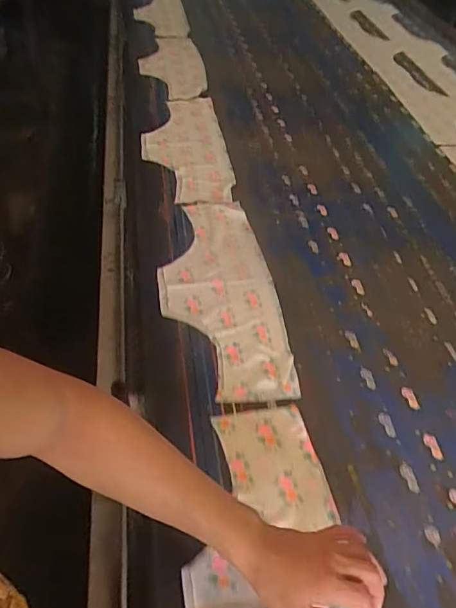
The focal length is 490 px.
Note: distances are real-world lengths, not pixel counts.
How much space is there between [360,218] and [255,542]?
0.76 m

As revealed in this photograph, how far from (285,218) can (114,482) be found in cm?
69.3

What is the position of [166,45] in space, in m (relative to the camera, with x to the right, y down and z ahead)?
(-0.205, -0.864, 1.637)

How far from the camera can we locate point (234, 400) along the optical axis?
2.271ft

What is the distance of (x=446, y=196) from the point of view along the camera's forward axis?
44.17 inches

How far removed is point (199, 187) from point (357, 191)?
354mm

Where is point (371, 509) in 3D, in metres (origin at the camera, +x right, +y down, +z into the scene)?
(0.175, 0.250, 0.596)

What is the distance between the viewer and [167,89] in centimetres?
135.4

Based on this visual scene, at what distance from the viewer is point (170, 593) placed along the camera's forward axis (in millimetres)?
558

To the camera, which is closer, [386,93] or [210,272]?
[210,272]

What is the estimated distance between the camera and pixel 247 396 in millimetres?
694

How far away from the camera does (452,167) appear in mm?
1245

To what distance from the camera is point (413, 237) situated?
1015 millimetres

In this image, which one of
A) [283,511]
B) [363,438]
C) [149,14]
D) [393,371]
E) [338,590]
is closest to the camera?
[338,590]

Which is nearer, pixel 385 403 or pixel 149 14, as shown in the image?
pixel 385 403

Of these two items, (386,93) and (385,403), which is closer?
(385,403)

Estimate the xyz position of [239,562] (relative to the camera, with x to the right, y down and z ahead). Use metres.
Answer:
(0.011, 0.246, 0.465)

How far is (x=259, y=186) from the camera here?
108.3 cm

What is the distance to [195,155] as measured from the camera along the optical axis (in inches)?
44.58

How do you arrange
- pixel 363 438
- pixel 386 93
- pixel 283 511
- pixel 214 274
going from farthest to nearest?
pixel 386 93, pixel 214 274, pixel 363 438, pixel 283 511

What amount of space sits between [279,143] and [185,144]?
0.752 ft

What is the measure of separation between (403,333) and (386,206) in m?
0.37

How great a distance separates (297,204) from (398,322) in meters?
0.36
